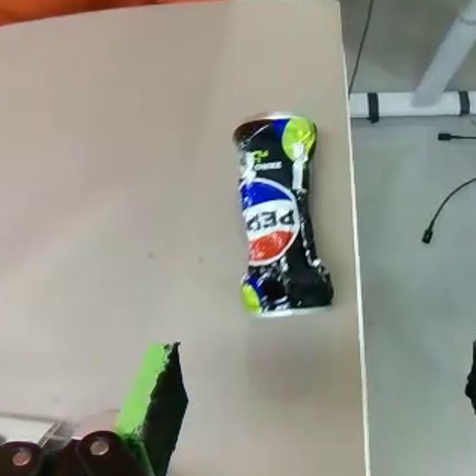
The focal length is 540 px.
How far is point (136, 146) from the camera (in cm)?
34.1
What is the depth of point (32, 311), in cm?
31.5
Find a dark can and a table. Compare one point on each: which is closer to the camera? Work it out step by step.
Dark can: at (274, 214), depth ≈ 28.7 cm
Table: at (62, 201), depth ≈ 33.1 cm
Compare the depths: 28.7 < 33.1
Answer: dark can
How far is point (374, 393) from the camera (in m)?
1.11
